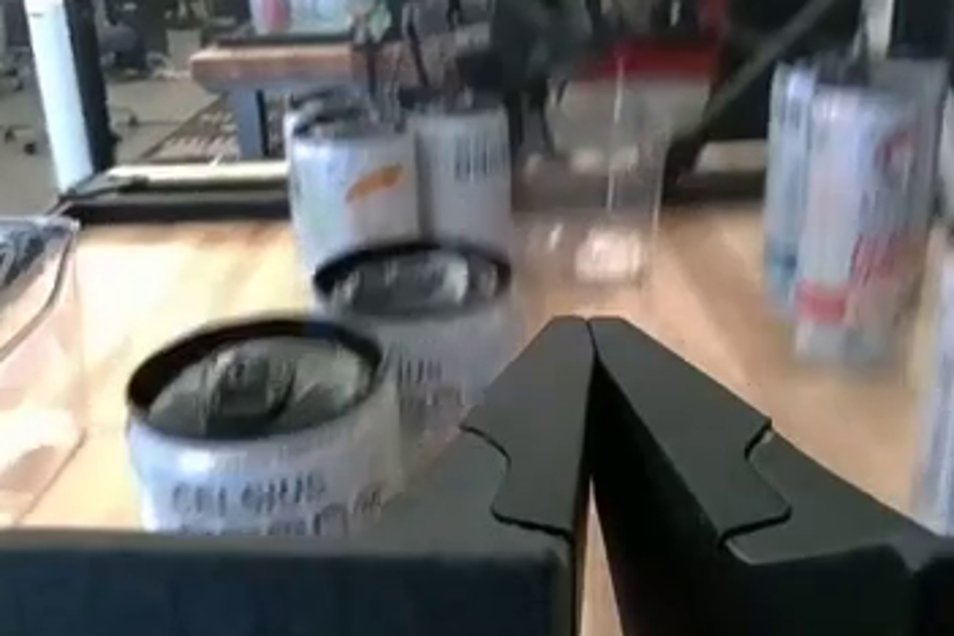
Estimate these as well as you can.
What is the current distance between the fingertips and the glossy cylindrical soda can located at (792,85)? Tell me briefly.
About 43.6cm from the glossy cylindrical soda can located at (792,85).
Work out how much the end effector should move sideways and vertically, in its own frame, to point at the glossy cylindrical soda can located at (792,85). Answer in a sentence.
In the gripper's own frame, pointing the fingers straight at the glossy cylindrical soda can located at (792,85) calls for a shift of 14.8cm to the right and 5.3cm down.
